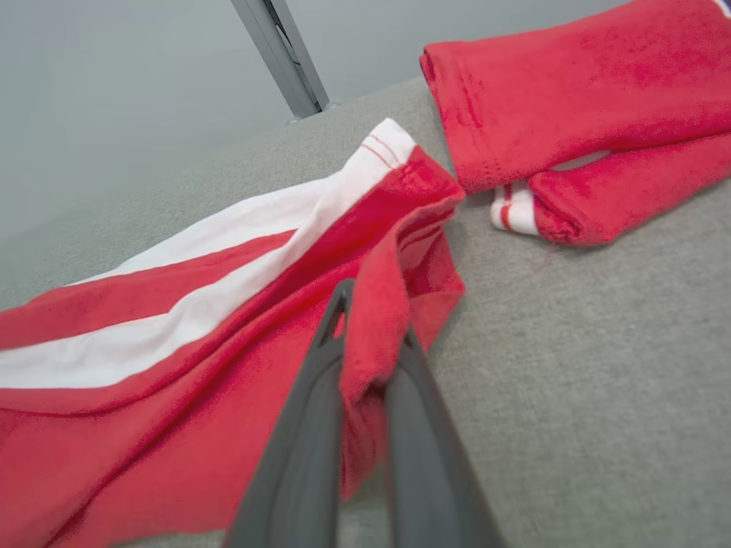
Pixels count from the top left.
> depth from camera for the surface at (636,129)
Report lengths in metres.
0.146
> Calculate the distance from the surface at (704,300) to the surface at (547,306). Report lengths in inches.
1.9
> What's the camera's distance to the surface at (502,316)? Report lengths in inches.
5.4
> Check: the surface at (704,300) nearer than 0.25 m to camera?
yes
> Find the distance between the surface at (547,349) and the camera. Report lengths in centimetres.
12.5
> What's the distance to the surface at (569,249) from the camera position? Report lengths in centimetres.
14.4
